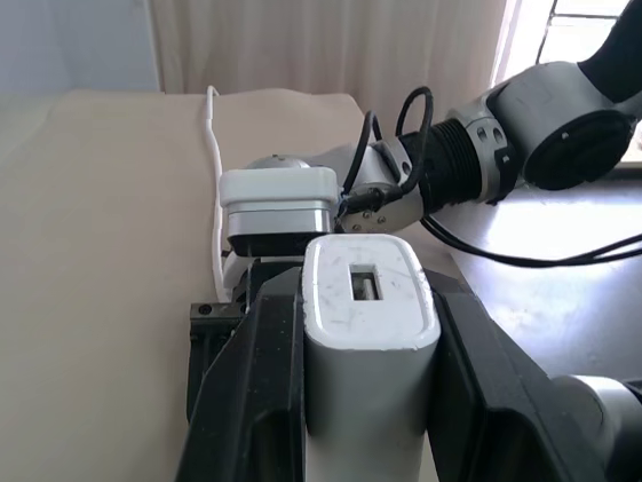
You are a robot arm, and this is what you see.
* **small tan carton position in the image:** no small tan carton in this image
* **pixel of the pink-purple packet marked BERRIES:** no pink-purple packet marked BERRIES visible
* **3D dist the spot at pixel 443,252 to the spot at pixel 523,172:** 88 mm
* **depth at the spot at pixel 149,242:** 354 mm
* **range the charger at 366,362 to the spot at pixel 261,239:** 115 mm
